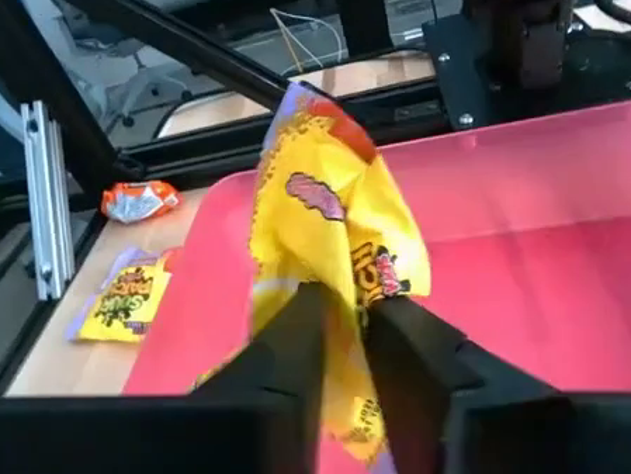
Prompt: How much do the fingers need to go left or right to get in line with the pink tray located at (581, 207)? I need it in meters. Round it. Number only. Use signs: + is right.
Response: 0.14

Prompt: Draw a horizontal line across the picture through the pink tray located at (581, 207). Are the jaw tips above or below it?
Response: below

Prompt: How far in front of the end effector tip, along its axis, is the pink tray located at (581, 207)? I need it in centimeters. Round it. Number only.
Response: 14

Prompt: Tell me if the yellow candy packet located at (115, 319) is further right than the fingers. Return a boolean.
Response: false

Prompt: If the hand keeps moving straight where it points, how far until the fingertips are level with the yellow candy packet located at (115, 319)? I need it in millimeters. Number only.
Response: 151

